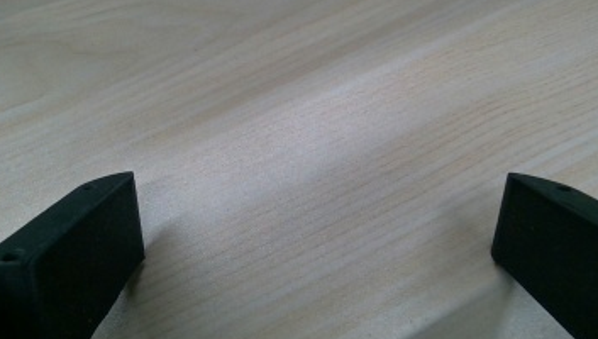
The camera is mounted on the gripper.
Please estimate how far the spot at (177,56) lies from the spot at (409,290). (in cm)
15.4 cm
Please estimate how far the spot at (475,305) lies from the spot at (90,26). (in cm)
22.6 cm
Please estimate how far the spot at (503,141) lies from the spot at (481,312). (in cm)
7.8 cm
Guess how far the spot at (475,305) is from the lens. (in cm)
13.4 cm
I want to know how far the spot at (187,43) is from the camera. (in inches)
7.6 in
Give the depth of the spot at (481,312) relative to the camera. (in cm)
13.3 cm
